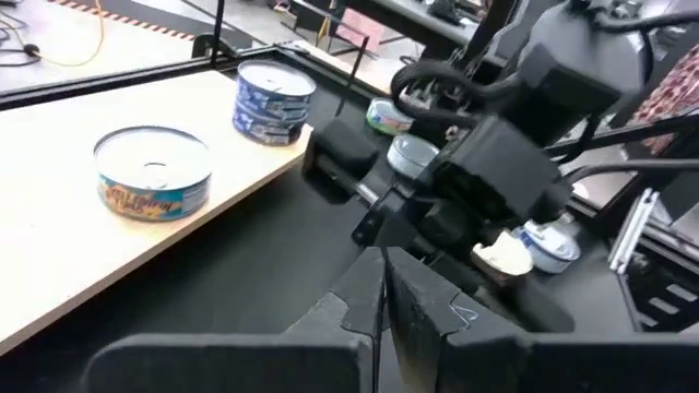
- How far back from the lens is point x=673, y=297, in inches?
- 24.8 in
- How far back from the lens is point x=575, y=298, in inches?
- 18.0 in
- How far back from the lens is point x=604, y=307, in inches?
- 18.3 in
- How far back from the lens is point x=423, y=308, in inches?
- 2.7 in
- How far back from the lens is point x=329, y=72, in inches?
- 29.3 in
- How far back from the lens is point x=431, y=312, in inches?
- 2.6 in
